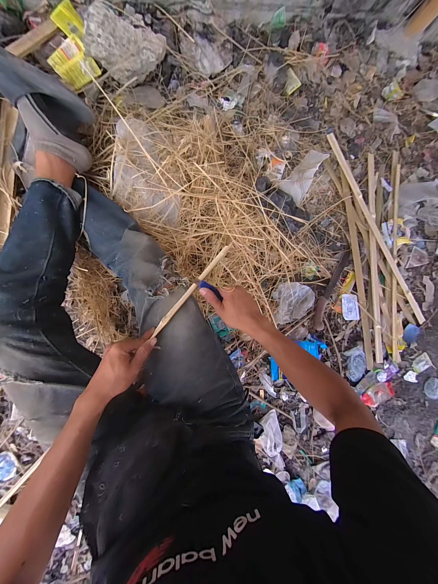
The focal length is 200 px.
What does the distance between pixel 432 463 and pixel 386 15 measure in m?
2.007

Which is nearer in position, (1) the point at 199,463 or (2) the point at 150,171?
(1) the point at 199,463

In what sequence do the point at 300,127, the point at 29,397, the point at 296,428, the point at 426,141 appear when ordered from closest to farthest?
the point at 29,397
the point at 296,428
the point at 300,127
the point at 426,141

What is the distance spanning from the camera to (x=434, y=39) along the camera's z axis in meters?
1.042

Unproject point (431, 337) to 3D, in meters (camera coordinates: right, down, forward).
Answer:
(0.926, 0.201, 0.886)

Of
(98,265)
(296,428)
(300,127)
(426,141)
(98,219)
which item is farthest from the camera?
(426,141)

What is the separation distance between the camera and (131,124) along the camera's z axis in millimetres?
583

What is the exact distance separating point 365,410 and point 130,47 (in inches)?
45.43

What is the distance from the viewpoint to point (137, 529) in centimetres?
30.2

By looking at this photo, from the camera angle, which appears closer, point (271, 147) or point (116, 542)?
point (116, 542)

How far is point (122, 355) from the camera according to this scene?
0.371m

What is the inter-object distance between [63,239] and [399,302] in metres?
1.227

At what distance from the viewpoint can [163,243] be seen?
619mm

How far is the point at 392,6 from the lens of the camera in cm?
92.6

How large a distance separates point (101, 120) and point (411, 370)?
4.904ft

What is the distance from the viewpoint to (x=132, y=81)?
68.1 cm

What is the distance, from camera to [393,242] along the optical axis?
89.2 cm

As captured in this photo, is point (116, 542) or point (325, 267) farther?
point (325, 267)

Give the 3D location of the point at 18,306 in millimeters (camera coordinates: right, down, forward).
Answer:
(-385, 27, 389)

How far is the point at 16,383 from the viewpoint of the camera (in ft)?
1.195

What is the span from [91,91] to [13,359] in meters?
0.847

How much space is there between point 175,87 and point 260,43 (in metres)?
0.452

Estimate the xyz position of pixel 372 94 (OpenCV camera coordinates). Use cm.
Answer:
(73.3, -94.5, 97.0)
